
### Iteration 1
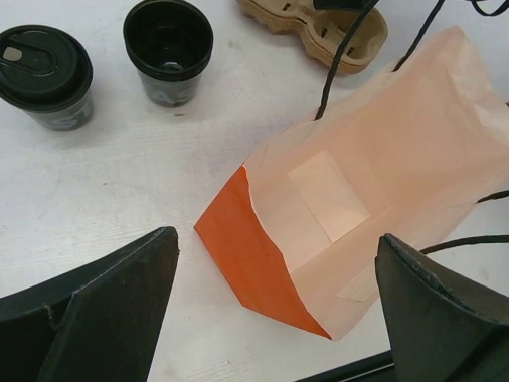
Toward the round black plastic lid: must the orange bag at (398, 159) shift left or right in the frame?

left

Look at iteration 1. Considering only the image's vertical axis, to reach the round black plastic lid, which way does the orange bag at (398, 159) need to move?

up


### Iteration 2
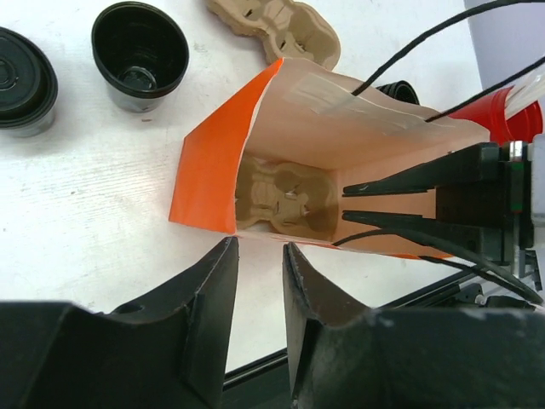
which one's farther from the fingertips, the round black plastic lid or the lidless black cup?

lidless black cup

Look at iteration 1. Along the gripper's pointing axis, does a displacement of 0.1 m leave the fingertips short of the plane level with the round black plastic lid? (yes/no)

Yes.

